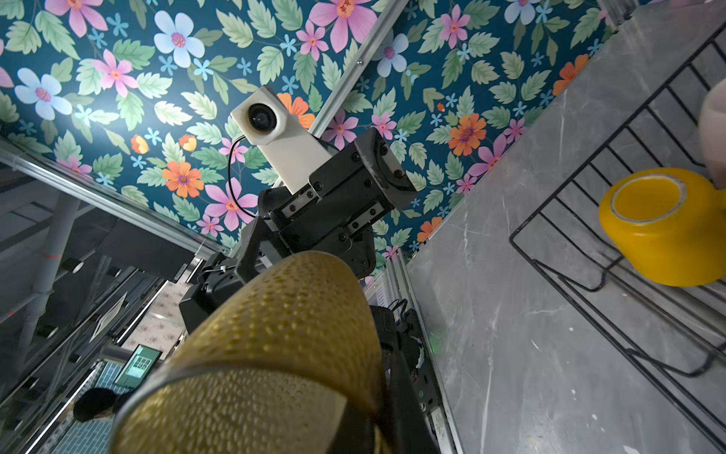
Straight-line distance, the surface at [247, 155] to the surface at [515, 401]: 70.1cm.
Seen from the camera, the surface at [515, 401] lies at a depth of 35.4cm.
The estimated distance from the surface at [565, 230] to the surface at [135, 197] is 96.2cm.
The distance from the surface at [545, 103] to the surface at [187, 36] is 81.1cm.
